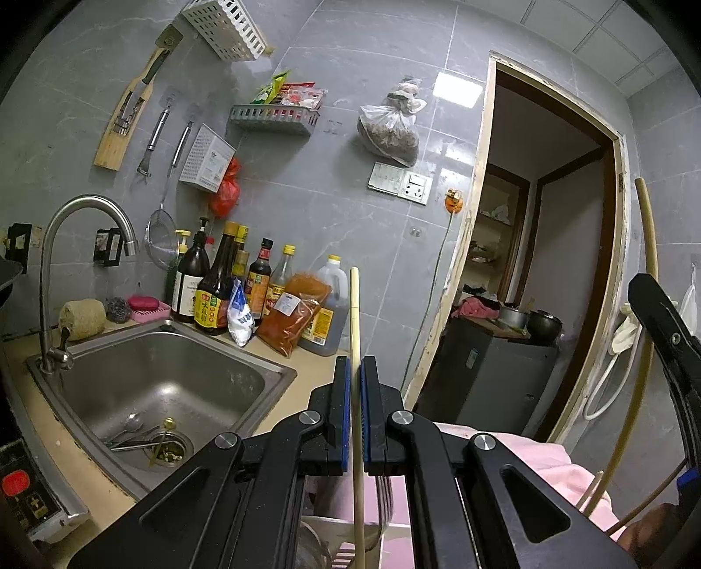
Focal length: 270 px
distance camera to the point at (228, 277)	57.7 centimeters
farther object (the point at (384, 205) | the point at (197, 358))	the point at (384, 205)
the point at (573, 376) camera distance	78.7 centimeters
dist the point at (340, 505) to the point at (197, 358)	43.9 centimeters
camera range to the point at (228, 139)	66.0 centimeters
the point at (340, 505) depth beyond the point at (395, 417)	16.3 centimeters
